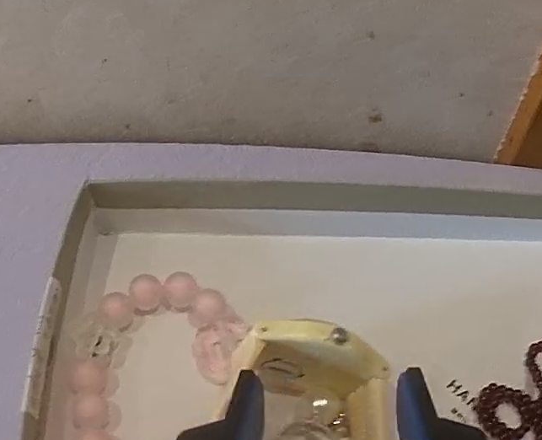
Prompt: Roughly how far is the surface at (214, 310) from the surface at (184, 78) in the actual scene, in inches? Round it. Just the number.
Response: 5

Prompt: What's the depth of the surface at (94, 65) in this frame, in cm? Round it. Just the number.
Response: 25

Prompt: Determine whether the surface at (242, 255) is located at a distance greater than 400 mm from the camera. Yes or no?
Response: no

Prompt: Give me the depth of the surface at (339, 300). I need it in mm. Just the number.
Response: 205

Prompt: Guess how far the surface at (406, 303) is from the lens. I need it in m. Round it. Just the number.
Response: 0.21

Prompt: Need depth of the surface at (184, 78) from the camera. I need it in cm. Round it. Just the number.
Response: 26

